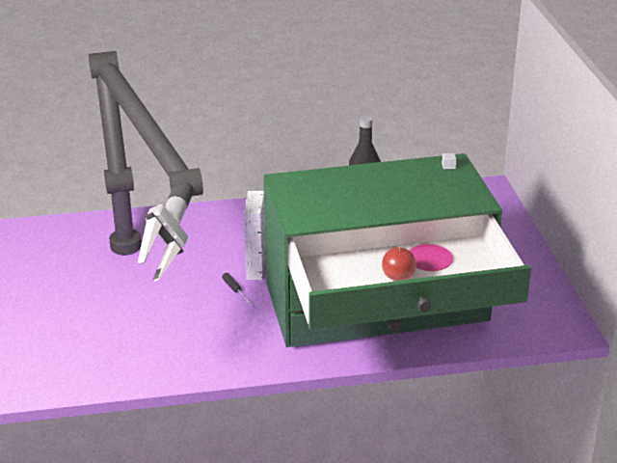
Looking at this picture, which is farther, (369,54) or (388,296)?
(369,54)

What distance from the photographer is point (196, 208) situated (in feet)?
9.65

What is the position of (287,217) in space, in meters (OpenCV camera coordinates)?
(-0.042, -0.028, 2.373)

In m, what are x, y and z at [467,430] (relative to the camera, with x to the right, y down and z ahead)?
(0.441, 0.554, 3.252)

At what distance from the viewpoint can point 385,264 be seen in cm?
231.4

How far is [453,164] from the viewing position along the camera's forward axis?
8.296 ft

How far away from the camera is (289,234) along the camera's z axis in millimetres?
2322

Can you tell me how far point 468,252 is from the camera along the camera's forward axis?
242.7cm

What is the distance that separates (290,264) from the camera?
236.3 cm

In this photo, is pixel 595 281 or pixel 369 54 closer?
pixel 595 281

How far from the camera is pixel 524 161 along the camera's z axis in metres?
2.91

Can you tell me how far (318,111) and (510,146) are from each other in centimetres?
194.1

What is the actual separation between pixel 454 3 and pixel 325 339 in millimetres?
3723

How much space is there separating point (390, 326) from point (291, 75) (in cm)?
286.3

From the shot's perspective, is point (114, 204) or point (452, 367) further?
point (114, 204)

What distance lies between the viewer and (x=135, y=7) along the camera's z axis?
582.2 centimetres

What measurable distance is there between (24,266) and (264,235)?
0.56m

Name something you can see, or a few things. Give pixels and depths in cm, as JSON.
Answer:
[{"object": "screwdriver", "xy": [232, 284], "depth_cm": 263.5}]
